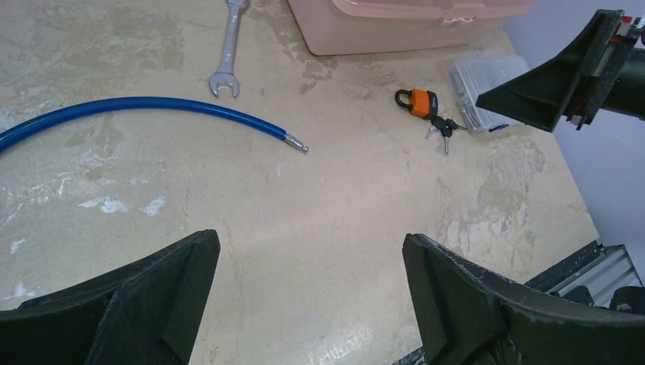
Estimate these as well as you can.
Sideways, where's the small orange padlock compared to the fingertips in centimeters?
right 16.0 cm
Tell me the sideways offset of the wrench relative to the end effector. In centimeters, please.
left 11.9 cm
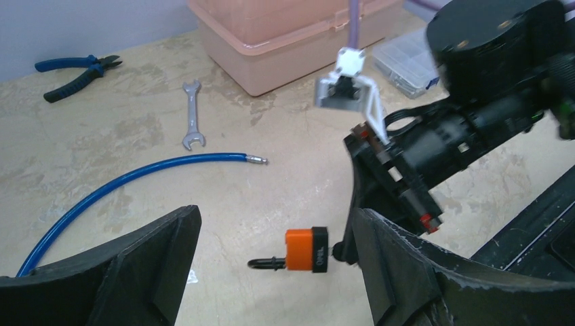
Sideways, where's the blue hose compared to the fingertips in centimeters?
left 19.2 cm
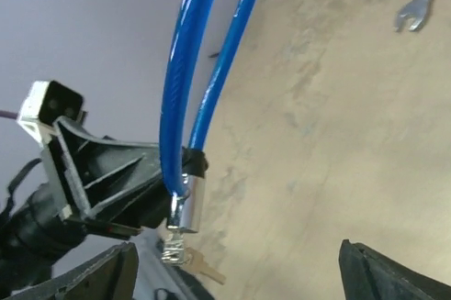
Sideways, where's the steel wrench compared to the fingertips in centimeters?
right 16.9 cm
